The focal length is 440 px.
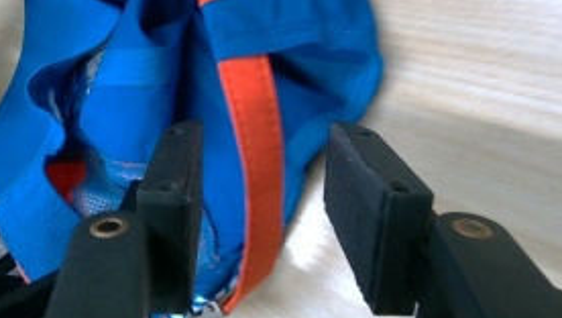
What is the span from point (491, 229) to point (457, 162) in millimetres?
59

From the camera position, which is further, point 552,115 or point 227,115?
point 227,115

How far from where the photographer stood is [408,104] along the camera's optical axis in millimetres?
138

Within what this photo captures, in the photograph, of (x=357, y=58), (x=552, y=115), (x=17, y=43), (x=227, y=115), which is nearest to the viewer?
(x=552, y=115)

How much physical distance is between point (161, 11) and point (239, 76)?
55 mm

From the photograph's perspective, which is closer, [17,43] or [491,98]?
[491,98]

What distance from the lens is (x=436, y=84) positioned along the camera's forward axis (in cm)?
13.4

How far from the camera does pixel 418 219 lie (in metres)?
0.07

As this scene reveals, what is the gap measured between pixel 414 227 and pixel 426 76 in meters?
0.07

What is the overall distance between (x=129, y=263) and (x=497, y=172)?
0.331 feet

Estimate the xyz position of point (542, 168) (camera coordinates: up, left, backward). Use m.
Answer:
(-0.002, -0.065, -0.119)

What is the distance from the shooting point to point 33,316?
6.3cm

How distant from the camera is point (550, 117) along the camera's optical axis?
119 millimetres

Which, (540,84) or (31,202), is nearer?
(540,84)

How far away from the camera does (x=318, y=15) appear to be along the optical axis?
0.14 meters

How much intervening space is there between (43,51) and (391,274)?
0.765 feet

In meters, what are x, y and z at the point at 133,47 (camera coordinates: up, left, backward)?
(0.041, 0.055, -0.157)

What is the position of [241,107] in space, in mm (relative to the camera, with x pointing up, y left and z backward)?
(16, 12, -134)

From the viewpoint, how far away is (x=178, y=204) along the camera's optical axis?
0.07 meters

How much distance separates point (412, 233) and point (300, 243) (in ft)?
0.26

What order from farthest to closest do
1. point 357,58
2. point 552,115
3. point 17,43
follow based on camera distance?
1. point 17,43
2. point 357,58
3. point 552,115

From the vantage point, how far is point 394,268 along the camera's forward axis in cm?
7.9

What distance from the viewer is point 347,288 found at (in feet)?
0.47
